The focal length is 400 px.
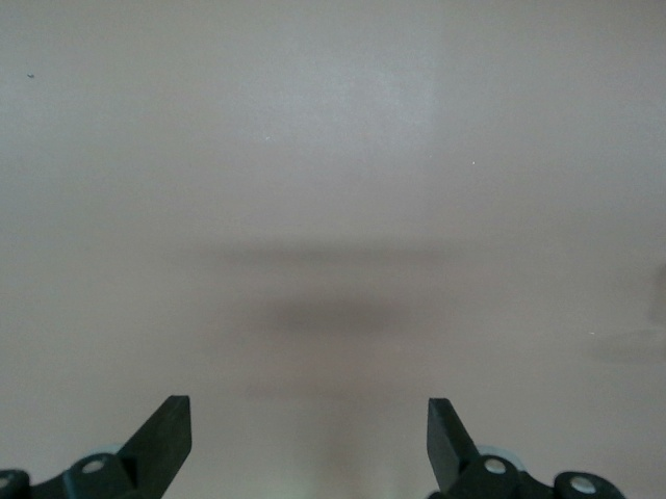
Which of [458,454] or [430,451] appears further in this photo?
[430,451]

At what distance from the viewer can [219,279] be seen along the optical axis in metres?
0.575

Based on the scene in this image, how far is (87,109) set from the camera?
0.526m

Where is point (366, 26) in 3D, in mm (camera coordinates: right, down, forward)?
(38, -283, 499)

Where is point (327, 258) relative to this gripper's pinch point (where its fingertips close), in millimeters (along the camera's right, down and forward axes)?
(-2, -56, 402)

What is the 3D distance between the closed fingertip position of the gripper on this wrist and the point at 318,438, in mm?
519

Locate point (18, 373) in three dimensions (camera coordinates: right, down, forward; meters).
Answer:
(-0.487, 0.184, 0.613)

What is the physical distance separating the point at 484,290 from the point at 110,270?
53.5 cm

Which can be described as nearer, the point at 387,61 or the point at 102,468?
the point at 102,468

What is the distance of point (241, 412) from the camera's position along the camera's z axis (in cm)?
62.2

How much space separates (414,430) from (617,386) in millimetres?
313

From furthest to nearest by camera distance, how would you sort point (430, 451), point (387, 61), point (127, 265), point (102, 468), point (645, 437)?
point (645, 437), point (127, 265), point (387, 61), point (430, 451), point (102, 468)

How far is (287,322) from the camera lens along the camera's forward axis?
588 millimetres

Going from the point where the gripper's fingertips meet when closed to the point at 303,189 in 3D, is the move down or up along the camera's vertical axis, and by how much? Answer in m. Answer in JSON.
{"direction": "up", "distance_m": 0.149}

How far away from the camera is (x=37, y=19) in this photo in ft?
1.648

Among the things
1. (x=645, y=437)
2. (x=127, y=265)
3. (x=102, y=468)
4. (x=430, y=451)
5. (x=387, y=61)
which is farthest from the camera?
(x=645, y=437)

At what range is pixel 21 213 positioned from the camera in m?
0.558

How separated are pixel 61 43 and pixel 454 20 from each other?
19.50 inches

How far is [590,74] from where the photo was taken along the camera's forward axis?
19.95 inches

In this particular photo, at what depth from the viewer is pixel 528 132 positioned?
0.524 metres

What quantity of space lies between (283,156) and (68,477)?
18.71 inches

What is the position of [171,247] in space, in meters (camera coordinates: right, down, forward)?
(-0.232, -0.009, 0.566)

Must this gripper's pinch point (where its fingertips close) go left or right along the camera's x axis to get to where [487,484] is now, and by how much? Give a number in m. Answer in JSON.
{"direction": "right", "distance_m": 0.047}

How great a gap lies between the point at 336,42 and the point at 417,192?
0.218m

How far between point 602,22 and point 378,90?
0.285 meters

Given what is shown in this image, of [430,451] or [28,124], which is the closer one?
[430,451]

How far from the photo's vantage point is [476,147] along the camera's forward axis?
529mm
